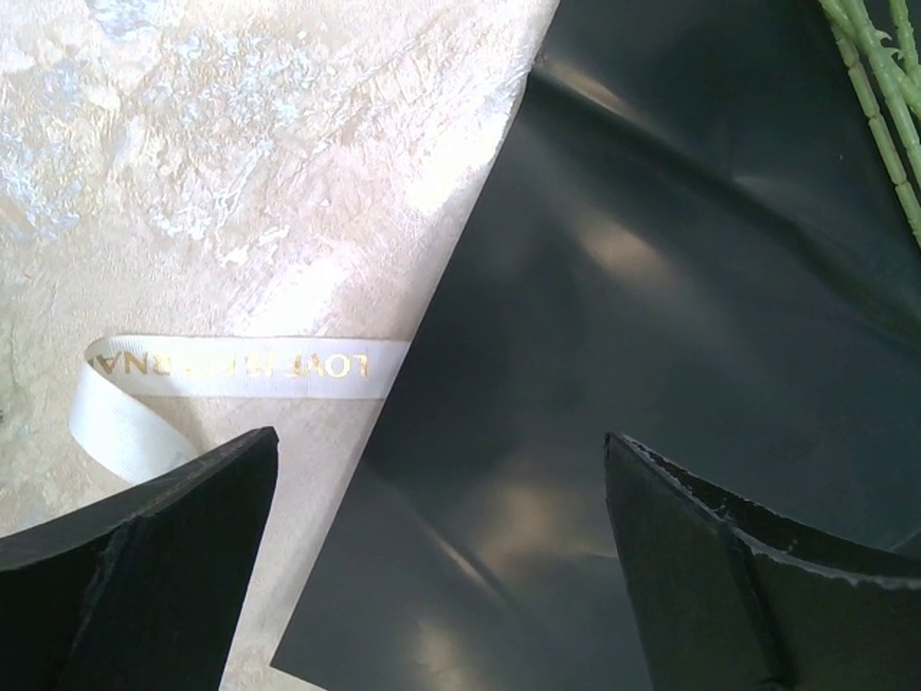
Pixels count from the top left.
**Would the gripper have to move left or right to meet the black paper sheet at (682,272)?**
Right.

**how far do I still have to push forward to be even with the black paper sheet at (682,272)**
Roughly 9.7 cm.

